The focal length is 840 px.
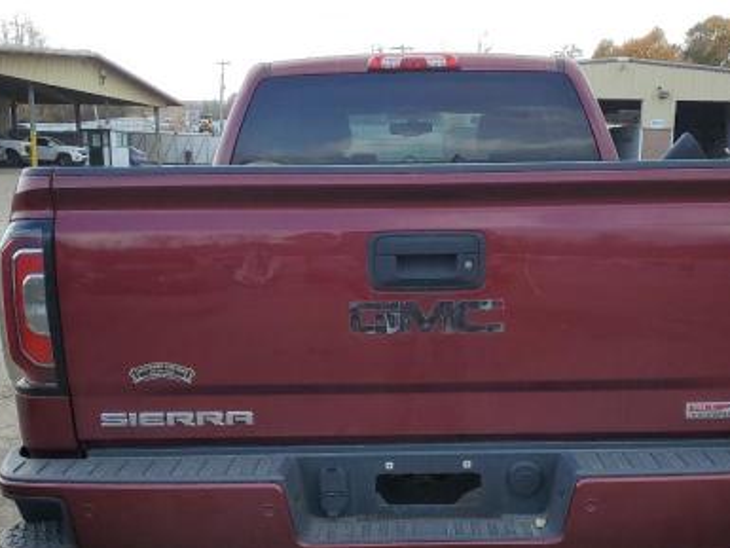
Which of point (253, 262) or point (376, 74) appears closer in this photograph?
point (253, 262)

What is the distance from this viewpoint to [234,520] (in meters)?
2.33

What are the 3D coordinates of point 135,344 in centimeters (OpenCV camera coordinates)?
(-65, 20, 239)

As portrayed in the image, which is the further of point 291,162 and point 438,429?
point 291,162

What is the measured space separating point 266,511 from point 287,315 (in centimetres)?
55

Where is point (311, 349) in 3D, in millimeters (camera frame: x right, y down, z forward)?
(-151, 218, 2384)

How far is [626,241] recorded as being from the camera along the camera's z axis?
2325mm

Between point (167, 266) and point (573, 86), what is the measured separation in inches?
98.0

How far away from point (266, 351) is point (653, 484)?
1.15 m

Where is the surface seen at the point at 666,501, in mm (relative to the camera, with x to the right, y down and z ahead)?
(848, 639, 2284)

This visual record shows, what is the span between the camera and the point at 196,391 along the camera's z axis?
7.97 feet

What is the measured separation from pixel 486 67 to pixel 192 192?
217 cm

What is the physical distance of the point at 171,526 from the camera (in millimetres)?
2359

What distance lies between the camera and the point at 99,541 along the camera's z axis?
240 cm

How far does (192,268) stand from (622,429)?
134cm

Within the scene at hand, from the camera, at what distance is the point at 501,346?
237cm

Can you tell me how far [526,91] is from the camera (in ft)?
13.4

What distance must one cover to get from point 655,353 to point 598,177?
531 mm

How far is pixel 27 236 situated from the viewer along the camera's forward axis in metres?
2.38

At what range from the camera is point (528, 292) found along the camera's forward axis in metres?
2.35
